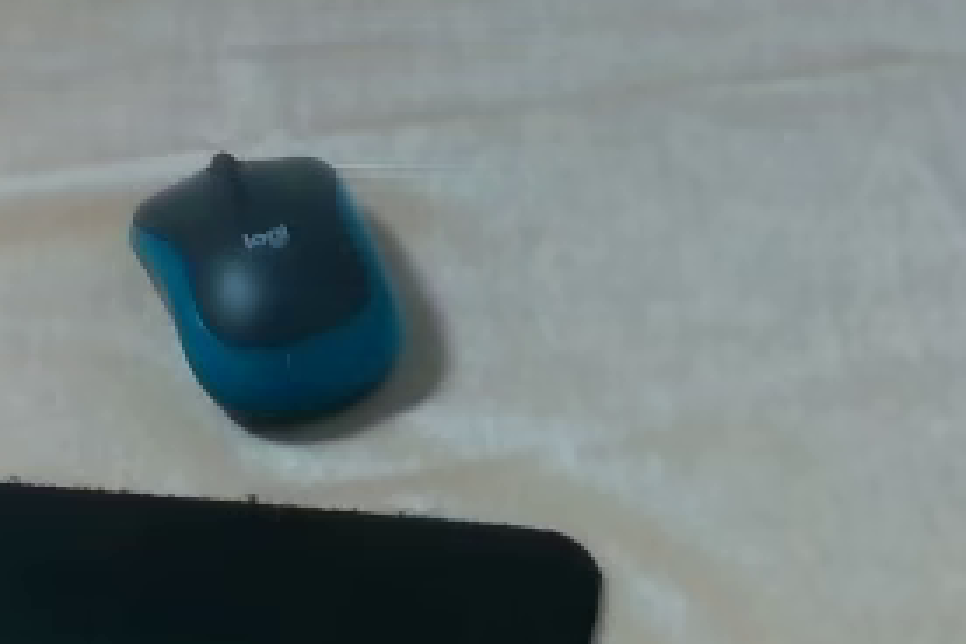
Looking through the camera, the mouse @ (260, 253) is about 51.1 centimetres away.
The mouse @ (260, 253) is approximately 5.4 centimetres in width.
